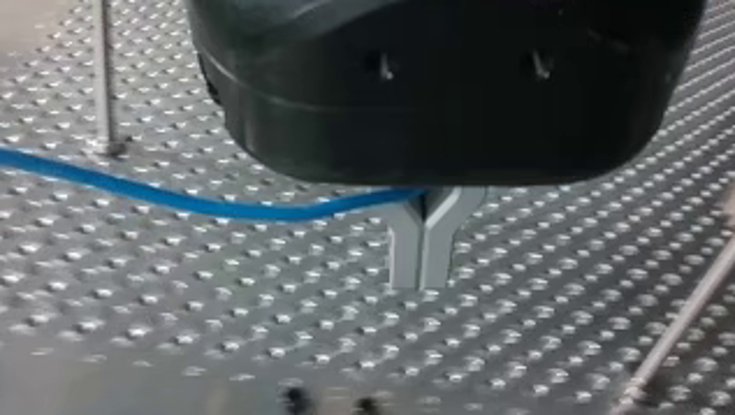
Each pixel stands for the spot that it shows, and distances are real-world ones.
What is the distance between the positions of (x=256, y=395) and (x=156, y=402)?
0.039m

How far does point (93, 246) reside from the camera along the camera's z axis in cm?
33.5

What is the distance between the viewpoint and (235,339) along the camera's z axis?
1.004 feet

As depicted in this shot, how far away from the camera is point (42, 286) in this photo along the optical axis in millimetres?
309

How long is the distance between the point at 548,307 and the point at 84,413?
0.221 meters

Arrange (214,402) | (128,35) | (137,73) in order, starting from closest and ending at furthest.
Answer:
(214,402) < (137,73) < (128,35)

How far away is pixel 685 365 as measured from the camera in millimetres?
344

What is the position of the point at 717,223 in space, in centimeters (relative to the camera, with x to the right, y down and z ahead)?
(21.8, 1.0, 44.2)

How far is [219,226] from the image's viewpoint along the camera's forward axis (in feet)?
1.186

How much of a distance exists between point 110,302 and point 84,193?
7.7 cm

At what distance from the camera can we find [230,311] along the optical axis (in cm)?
31.8

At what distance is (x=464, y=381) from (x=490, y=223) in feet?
0.382

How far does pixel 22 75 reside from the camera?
432mm

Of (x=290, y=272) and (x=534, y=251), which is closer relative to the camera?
(x=290, y=272)

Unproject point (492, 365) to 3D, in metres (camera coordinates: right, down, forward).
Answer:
(0.057, 0.072, 0.320)

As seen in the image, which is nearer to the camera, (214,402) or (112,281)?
(214,402)

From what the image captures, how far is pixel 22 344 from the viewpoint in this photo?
0.933 feet
